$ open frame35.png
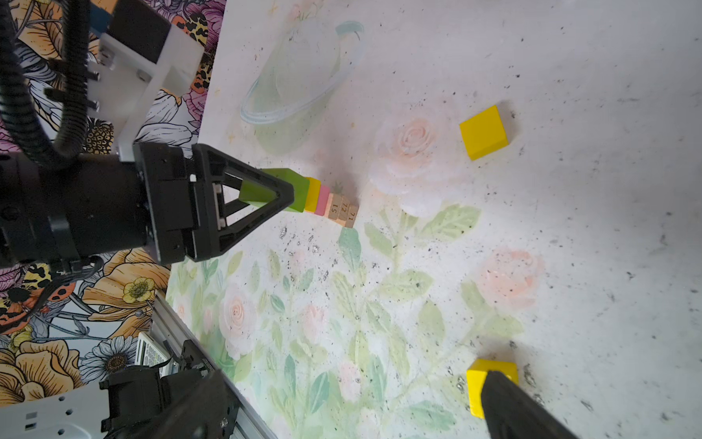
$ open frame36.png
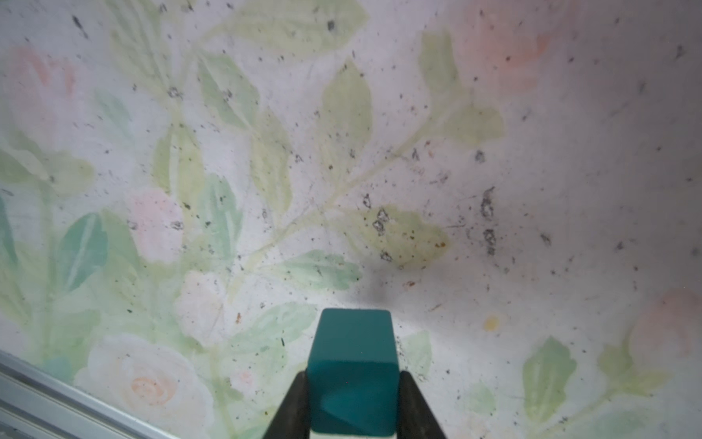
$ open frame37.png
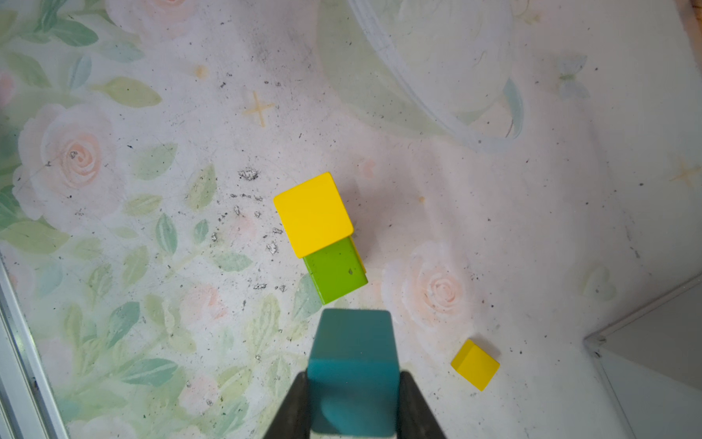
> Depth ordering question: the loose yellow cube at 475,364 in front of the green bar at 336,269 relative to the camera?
no
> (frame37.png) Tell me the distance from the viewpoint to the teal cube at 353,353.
3.3 inches
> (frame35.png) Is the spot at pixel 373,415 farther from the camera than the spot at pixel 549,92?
yes
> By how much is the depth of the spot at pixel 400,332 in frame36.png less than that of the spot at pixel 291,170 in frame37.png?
4.6 inches
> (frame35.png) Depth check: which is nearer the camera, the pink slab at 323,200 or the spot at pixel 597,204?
the spot at pixel 597,204
